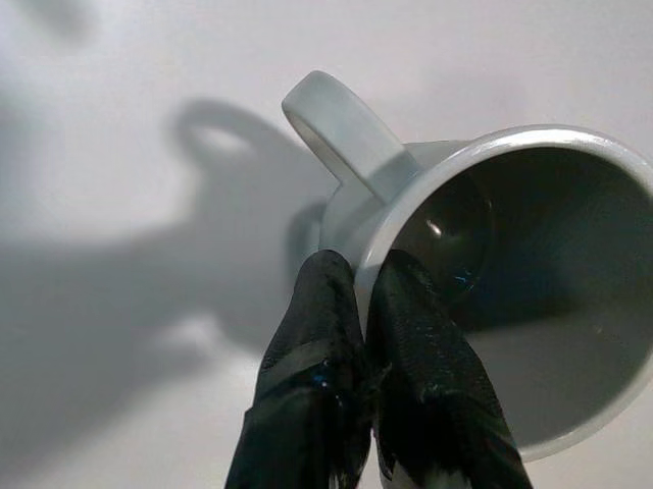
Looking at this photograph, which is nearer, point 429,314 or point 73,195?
point 429,314

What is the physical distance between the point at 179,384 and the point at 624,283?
7.00 inches

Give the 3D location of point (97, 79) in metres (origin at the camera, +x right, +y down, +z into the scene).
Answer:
(-0.094, -0.066, 0.169)

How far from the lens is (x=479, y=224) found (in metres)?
0.150

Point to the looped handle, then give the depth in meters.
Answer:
(342, 126), 0.092 meters

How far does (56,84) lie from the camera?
16.6cm

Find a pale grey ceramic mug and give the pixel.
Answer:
(510, 295)

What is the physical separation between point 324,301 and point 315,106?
1.84 inches

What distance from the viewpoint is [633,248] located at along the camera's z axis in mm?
97

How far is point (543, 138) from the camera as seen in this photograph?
78mm

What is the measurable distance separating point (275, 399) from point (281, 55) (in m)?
0.165

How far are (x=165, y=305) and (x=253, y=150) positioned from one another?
0.080 meters

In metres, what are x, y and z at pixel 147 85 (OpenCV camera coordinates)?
(-0.076, -0.065, 0.173)

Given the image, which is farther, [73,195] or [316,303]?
[73,195]

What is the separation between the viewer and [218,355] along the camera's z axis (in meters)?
0.195

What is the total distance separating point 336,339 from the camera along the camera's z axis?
2.43 inches

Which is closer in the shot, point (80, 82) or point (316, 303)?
point (316, 303)

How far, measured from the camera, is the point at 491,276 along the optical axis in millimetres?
152

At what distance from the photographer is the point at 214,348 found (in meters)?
0.194
